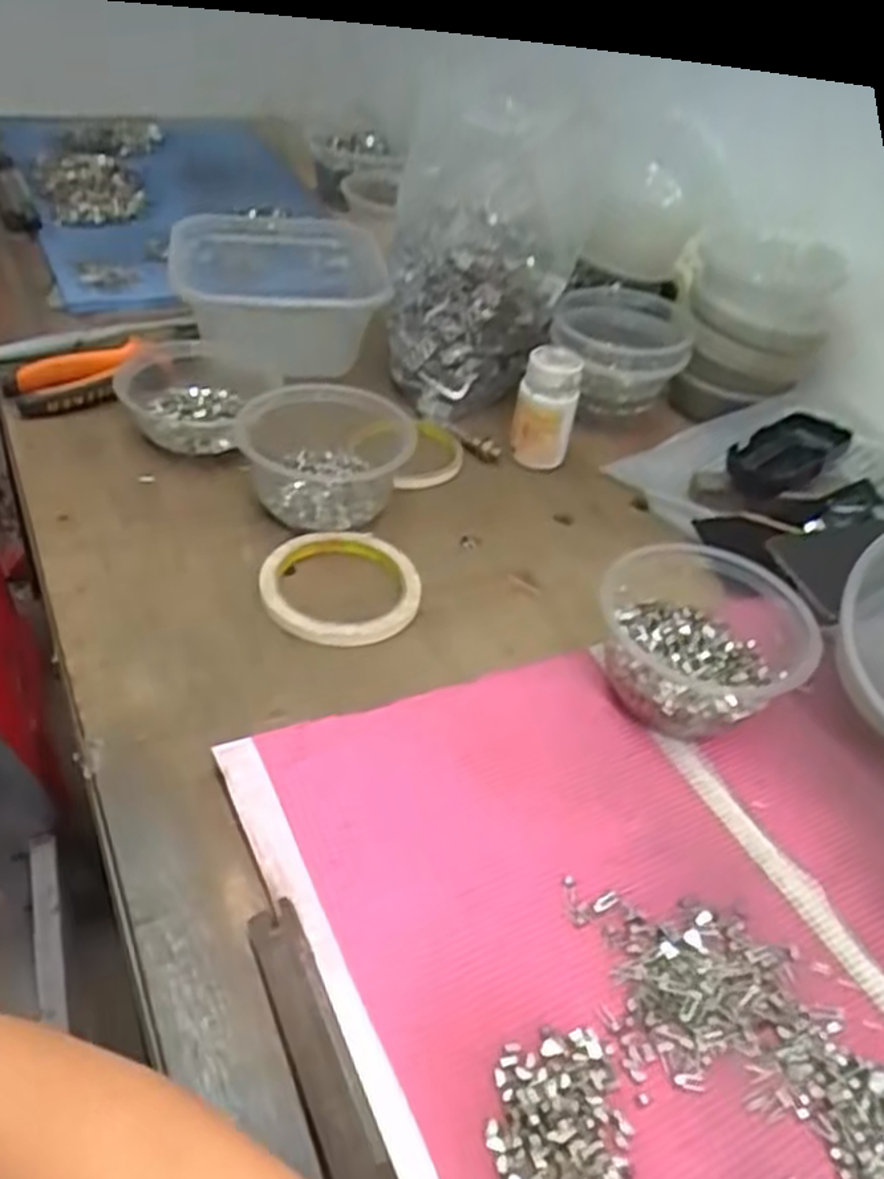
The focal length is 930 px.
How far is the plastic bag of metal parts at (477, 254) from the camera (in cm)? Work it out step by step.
Edges: (506, 93), (460, 417)
Real size ≈ 25.5 cm
Apparent size = √((506 - 460)² + (417 - 93)²) = 327 px
Distance from the camera = focal length · real size / apparent size = 930 · 25.5 / 327 = 72.5 cm
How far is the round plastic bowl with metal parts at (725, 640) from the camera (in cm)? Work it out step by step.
Edges: (603, 641), (823, 641)
Real size ≈ 12.3 cm
Apparent size = 823 - 603 = 220 px
Distance from the camera = focal length · real size / apparent size = 930 · 12.3 / 220 = 52.0 cm
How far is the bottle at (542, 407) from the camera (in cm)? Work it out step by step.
Edges: (558, 346), (532, 470)
Real size ≈ 9.5 cm
Apparent size = √((558 - 532)² + (470 - 346)²) = 127 px
Distance from the camera = focal length · real size / apparent size = 930 · 9.5 / 127 = 69.6 cm
